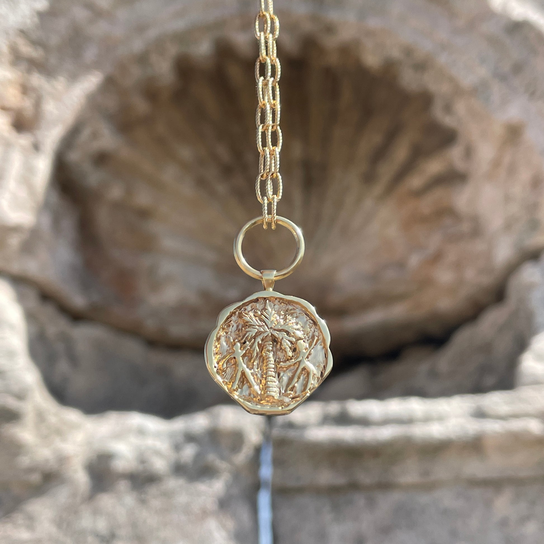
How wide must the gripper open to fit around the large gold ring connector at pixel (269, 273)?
around 0.5 in
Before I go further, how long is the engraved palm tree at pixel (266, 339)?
around 0.7 in
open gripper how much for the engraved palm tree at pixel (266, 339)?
around 0.4 in
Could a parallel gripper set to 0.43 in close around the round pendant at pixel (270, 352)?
no
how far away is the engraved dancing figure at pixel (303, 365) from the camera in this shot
around 5.0 in
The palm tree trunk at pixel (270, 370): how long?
around 0.4 in
